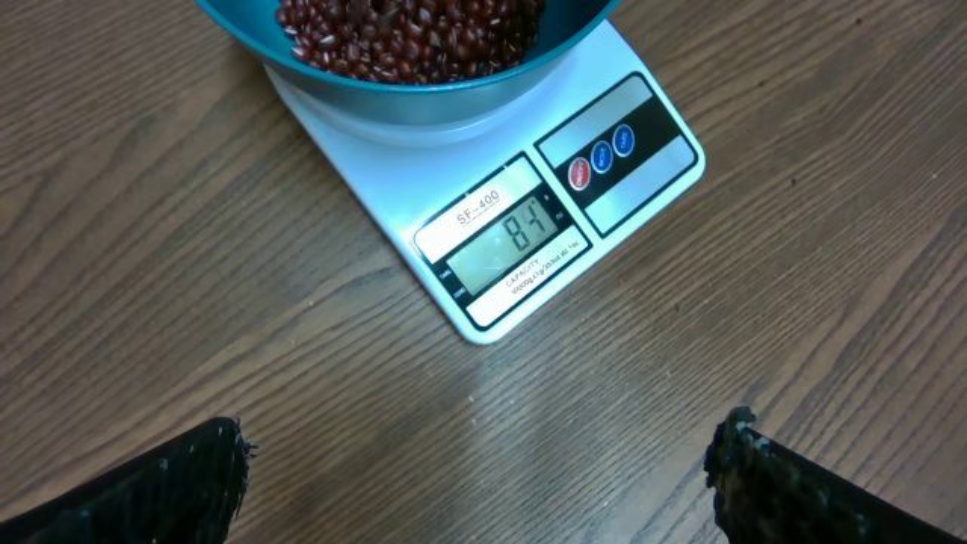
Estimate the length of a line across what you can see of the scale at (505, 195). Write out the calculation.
Physical size ≈ 15.1 cm
Edges: (375, 219), (618, 35)
Size in the image = sqrt((618 - 375)^2 + (219 - 35)^2) = 305 px
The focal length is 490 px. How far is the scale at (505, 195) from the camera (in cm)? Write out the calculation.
Depth = focal length * physical size / size in the image = 490 * 15.1 / 305 = 24.3 cm
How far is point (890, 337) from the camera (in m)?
0.257
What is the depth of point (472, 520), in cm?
22.2
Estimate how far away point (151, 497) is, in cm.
7.0
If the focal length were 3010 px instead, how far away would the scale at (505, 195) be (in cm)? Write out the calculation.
Depth = focal length * physical size / size in the image = 3010 * 15.1 / 305 = 149.0 cm
